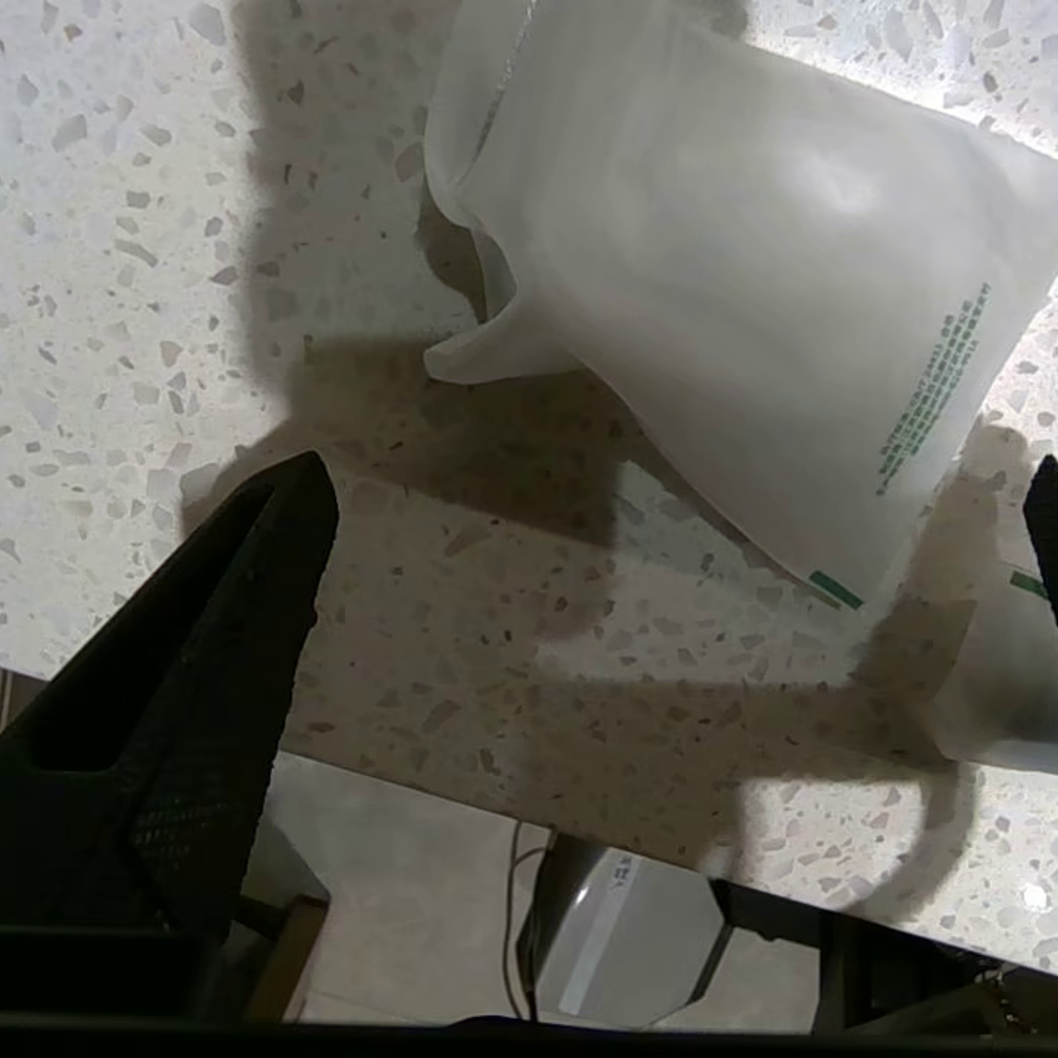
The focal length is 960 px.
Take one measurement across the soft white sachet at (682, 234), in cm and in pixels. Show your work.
True span ≈ 8.2 cm
Edge pixels: (433, 101), (985, 396)
Apparent span = √((985 − 433)² + (396 − 101)²) = 626 px
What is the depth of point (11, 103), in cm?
13.0
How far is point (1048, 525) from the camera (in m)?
0.11
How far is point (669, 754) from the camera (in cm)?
16.2
